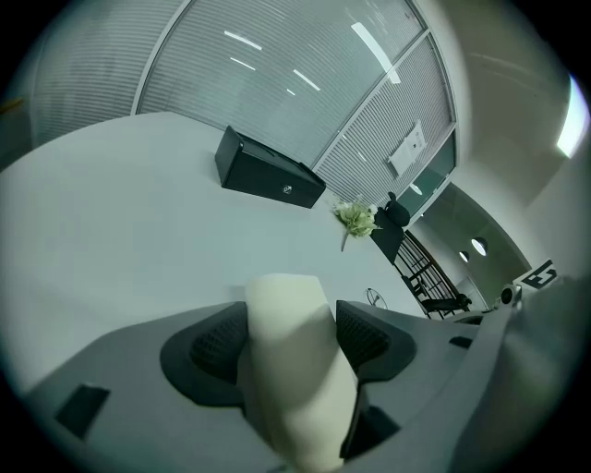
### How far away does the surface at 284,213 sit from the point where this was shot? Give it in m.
About 0.277 m.

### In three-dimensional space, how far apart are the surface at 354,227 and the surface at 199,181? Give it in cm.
Around 43.2 cm.

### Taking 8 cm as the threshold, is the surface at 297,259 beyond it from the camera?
yes

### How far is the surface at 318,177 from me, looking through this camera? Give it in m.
Approximately 0.370 m.

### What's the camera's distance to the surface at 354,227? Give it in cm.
It's roughly 44.1 cm from the lens.

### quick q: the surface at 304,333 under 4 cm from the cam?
no

